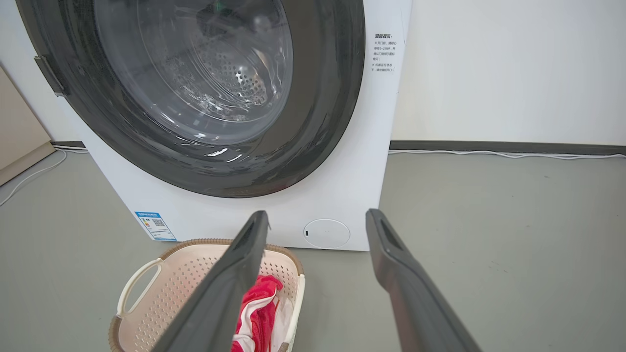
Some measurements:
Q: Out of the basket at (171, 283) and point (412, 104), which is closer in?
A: the basket at (171, 283)
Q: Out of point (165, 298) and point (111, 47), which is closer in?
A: point (111, 47)
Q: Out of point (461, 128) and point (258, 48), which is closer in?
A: point (258, 48)
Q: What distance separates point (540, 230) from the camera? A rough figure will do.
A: Somewhere near 0.67 m.
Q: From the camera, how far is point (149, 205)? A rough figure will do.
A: Maybe 0.60 m.
